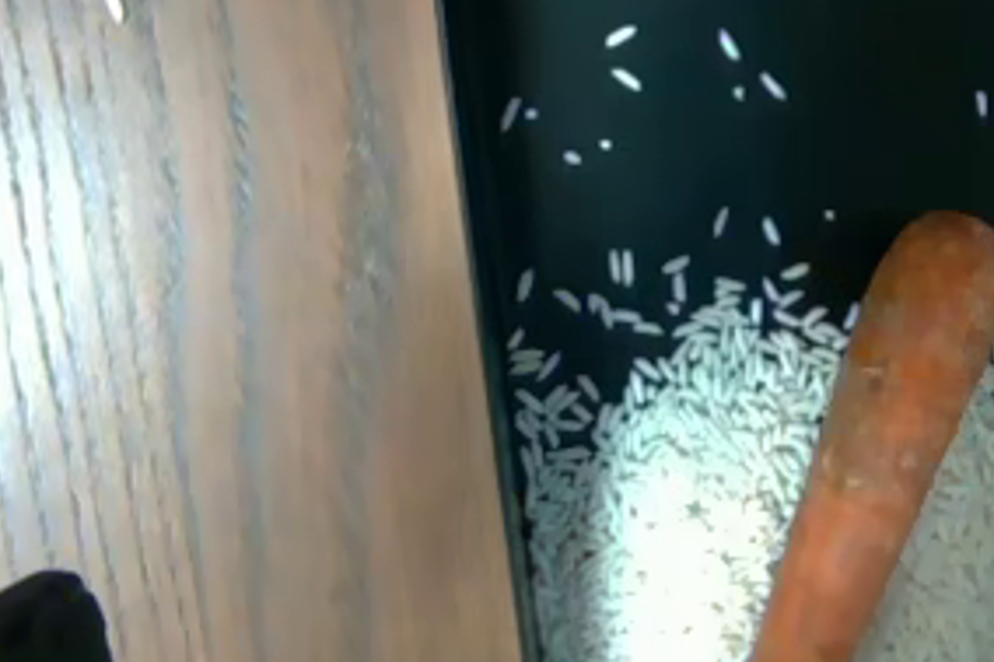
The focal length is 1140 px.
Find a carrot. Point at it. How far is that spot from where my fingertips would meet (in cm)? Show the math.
Where the fingertips would meet: at (617, 628), depth ≈ 9.5 cm
Carrot: at (866, 495), depth ≈ 22.7 cm
Forward = object depth - fingertip depth = 22.7 - 9.5 = 13.2 cm
Right of the fingertips ≈ 4.8 cm
Down from the fingertips ≈ 2.0 cm
Straight-line distance = √(forward² + right² + down²) = √(13.2² + 4.8² + 2.0²) = 14.2 cm
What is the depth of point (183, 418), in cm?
22.0
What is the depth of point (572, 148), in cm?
22.8
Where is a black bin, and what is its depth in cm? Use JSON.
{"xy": [551, 12], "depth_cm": 22.5}
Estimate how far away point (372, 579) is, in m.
0.231
